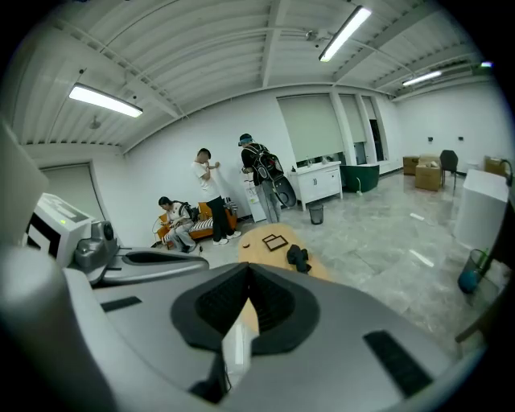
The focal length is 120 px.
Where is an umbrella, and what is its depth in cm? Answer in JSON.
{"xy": [298, 258], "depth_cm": 64.6}
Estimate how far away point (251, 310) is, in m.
0.479
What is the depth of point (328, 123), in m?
2.333
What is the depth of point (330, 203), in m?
2.166
